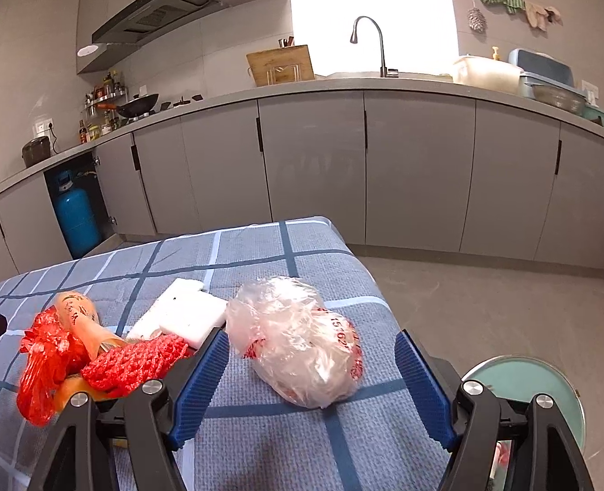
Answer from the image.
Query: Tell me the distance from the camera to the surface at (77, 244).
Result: The depth is 1.44 m.
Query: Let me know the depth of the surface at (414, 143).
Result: It's about 0.93 m away.
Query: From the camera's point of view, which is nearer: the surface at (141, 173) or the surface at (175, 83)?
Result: The closer one is the surface at (141, 173).
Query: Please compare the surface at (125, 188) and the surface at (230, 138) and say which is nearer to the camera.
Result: It looks like the surface at (230, 138) is nearer.
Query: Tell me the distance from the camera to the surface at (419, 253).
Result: Looks like 1.15 m.
